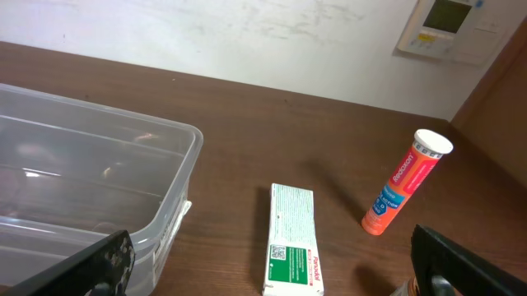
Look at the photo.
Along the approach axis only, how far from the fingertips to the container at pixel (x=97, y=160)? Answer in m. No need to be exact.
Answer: Roughly 0.17 m.
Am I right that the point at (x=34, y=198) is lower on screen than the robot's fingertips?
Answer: No.
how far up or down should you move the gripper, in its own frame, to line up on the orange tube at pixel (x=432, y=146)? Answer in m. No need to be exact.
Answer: 0.03 m down.
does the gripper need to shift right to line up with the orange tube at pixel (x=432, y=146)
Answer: Yes.
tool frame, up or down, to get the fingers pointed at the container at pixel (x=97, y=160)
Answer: Down.
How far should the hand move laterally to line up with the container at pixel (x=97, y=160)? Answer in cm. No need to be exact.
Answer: 17 cm to the left.
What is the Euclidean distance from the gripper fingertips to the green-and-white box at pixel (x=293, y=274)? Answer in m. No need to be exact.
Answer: Roughly 0.16 m.
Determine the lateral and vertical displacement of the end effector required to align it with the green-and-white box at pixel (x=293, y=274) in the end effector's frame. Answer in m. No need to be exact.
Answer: 0.03 m to the right, then 0.12 m down.
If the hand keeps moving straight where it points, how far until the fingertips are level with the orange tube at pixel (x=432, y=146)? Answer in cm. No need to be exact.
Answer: Roughly 15 cm.
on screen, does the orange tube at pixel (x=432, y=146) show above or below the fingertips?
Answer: Above.
